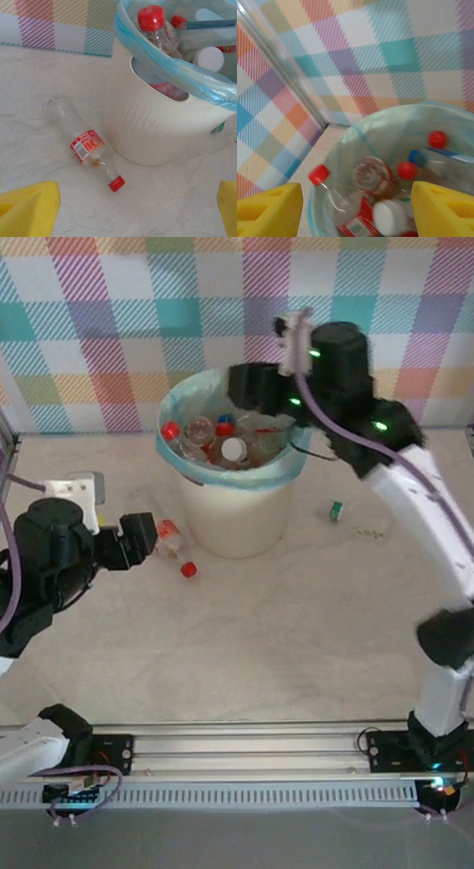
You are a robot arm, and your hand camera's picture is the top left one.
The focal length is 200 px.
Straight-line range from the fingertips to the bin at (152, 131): 238 mm.
